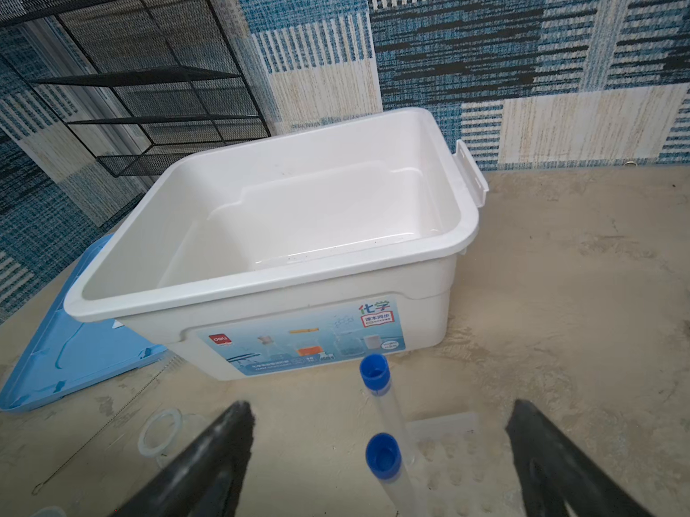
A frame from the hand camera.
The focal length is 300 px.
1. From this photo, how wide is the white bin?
Approximately 12.6 inches.
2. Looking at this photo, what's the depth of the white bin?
Approximately 17.3 inches.
